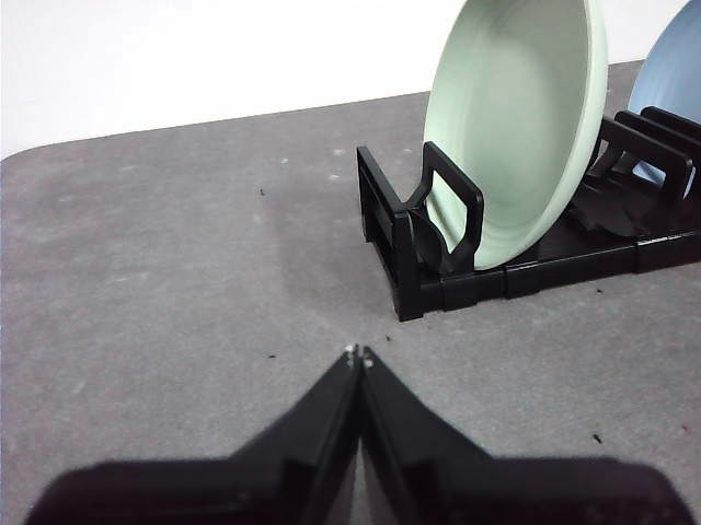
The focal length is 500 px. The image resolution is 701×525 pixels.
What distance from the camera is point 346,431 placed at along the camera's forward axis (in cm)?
10.2

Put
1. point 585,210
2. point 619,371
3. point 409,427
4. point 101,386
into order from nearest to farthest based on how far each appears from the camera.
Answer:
point 409,427 → point 619,371 → point 101,386 → point 585,210

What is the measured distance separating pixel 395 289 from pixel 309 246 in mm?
114

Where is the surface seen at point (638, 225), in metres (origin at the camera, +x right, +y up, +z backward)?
(0.193, 0.026, -0.346)

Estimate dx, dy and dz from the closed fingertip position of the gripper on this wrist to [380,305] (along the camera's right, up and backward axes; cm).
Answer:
(1.4, 0.1, -21.3)

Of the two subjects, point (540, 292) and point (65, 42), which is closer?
point (540, 292)

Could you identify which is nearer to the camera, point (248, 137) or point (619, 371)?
point (619, 371)

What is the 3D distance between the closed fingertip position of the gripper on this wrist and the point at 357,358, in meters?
0.006

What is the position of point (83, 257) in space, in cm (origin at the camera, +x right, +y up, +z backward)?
(-23.1, 0.5, -42.1)

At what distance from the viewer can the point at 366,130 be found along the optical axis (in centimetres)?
63.0

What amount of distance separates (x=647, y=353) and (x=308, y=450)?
0.262 metres

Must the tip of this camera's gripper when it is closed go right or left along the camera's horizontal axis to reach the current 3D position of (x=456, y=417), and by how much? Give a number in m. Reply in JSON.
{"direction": "right", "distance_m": 0.049}

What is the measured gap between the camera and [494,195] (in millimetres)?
349

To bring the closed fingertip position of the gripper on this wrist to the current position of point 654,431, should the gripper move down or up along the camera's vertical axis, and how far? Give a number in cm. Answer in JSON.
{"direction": "down", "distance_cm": 5.1}

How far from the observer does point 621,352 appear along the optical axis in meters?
0.281

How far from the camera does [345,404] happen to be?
10.0 centimetres

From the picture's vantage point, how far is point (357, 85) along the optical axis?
0.736m

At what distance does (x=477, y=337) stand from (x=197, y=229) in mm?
270

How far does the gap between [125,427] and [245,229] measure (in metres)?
0.210

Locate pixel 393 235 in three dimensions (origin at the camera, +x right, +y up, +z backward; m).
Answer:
(0.021, 0.016, -0.292)

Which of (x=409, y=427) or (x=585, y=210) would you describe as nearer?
(x=409, y=427)

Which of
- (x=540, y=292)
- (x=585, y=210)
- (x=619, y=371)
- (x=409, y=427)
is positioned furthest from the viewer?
(x=585, y=210)

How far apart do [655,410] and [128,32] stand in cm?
70.3

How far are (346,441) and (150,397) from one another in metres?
0.218

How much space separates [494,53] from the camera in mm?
357

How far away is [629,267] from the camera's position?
338mm

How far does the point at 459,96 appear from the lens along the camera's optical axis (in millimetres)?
389
